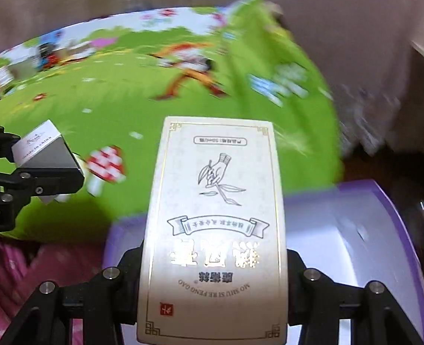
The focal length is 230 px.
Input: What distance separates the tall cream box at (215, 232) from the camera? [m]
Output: It's 0.080 m away.
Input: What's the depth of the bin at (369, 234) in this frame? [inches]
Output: I'd say 9.8 in.
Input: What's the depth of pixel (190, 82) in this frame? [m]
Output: The camera is 0.371 m from pixel (190, 82).
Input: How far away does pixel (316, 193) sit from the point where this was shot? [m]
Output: The camera is 0.224 m from pixel (316, 193).
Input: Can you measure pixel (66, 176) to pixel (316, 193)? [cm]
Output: Around 22.7 cm, point to point.
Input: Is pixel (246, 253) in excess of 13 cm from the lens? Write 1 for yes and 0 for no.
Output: 0
